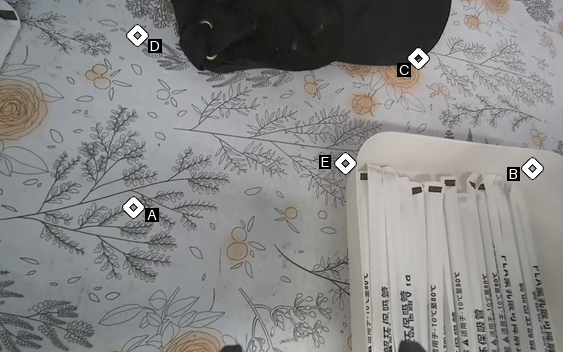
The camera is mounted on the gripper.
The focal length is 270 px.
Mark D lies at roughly 211 millimetres from the camera.
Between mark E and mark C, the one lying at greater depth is mark C.
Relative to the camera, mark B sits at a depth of 192 millimetres.
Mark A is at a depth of 174 millimetres.
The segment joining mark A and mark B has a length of 285 millimetres.
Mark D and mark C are 223 millimetres apart.
